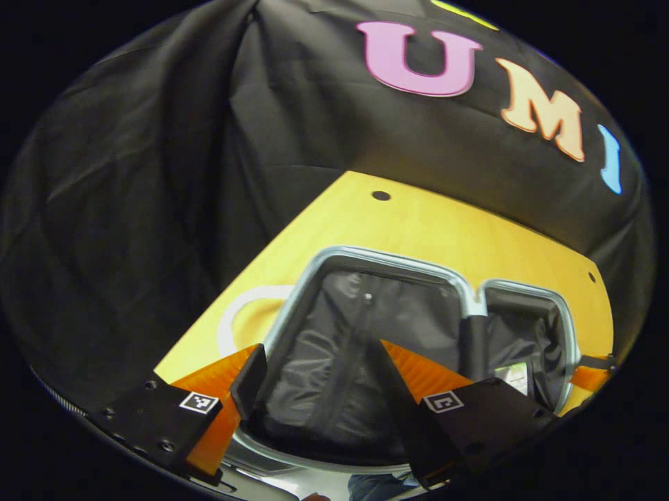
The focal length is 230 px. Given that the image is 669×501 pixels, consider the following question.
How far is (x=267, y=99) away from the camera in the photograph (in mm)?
518

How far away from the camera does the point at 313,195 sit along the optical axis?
2.472ft

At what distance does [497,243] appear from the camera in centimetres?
45.8

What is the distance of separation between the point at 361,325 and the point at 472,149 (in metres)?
0.59

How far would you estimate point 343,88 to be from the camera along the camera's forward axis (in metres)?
0.46

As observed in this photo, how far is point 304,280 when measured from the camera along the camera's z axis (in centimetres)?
26.2

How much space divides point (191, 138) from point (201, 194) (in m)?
0.19

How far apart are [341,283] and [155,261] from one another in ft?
1.61

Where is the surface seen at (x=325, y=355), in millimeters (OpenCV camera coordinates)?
(-8, 123, 205)

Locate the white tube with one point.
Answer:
(511, 376)

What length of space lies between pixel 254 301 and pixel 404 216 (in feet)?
1.29

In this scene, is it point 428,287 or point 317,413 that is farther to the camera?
point 428,287

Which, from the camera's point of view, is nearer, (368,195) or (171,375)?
(171,375)

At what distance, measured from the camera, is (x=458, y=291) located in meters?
0.27

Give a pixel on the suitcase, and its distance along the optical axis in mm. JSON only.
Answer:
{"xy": [391, 257], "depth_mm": 291}

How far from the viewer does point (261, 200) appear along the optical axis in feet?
2.48

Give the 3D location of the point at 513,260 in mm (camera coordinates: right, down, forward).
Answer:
(438, 25, 414)

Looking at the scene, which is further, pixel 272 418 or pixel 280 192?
pixel 280 192

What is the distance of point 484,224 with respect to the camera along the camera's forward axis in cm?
51.8
